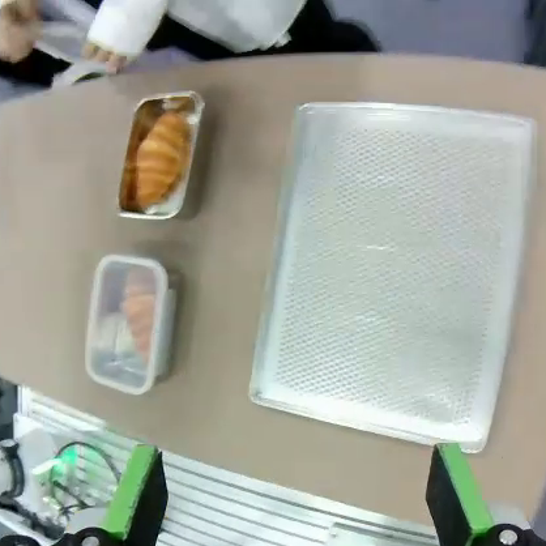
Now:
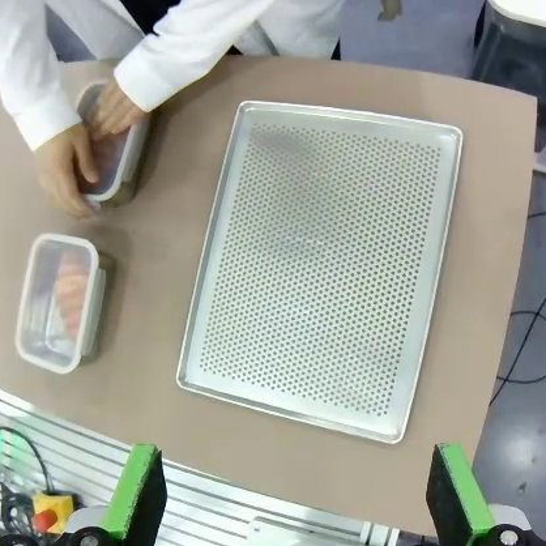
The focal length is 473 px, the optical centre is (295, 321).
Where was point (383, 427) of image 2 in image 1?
[465, 436]
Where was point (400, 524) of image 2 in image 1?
hidden
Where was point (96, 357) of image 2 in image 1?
[169, 376]
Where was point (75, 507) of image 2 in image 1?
hidden
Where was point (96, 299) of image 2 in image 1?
[165, 318]
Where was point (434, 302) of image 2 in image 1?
[513, 305]
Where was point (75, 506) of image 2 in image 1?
hidden
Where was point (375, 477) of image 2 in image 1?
hidden
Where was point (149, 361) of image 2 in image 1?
[224, 376]
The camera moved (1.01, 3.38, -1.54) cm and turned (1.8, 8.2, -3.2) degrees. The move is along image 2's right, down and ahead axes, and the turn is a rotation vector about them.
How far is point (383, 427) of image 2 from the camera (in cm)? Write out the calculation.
Same point in image 1: (465, 436)
Lens distortion: too large to triangulate
Depth ~ 56.8 cm
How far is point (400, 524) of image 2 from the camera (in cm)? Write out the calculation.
Same point in image 1: hidden, so can't triangulate
Depth ~ 56.6 cm
